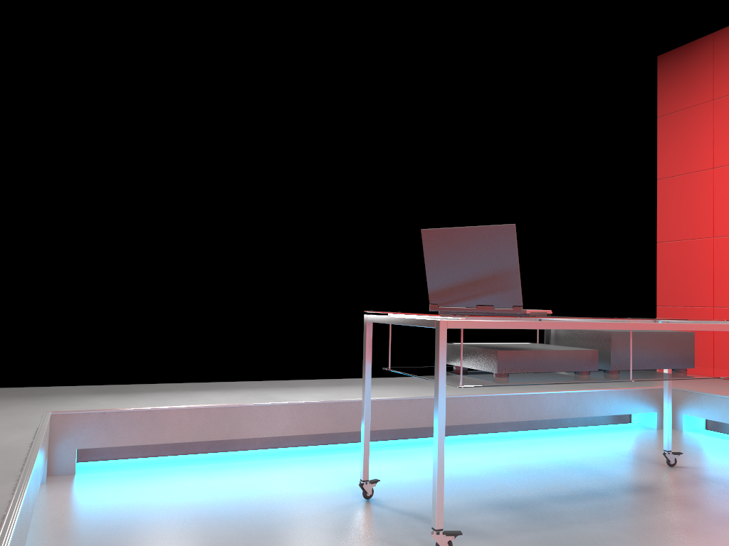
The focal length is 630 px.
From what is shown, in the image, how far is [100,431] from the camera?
258cm

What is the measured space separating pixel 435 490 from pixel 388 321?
0.58 m

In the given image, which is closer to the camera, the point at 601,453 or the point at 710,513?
the point at 710,513

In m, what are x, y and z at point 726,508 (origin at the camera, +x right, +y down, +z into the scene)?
(1.32, 0.86, 2.31)

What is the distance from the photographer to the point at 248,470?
2.67 m

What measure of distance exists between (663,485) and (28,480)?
2.32 meters

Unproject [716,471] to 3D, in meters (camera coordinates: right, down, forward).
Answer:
(1.58, 0.89, 2.84)

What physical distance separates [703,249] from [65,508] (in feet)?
14.3

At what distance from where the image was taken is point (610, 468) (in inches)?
112

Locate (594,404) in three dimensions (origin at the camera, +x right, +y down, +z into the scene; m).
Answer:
(1.32, 0.76, 3.63)

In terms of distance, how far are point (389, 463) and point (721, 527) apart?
131 cm

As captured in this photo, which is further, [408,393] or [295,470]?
[408,393]

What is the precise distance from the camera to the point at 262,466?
273 centimetres

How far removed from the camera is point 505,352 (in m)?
2.11

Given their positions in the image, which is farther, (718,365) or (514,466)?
(718,365)

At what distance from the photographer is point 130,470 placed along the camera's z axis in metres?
2.62

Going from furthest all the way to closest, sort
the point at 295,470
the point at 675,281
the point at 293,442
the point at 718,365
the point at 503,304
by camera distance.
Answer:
the point at 675,281 > the point at 718,365 > the point at 293,442 > the point at 295,470 > the point at 503,304

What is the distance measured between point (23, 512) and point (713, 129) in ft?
15.8

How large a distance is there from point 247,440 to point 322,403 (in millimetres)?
414

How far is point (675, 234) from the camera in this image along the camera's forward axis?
4.81 m

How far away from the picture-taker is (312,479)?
2.55 m

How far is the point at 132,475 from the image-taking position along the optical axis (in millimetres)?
2547

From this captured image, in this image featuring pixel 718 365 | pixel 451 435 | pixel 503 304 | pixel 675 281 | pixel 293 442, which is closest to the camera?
pixel 503 304
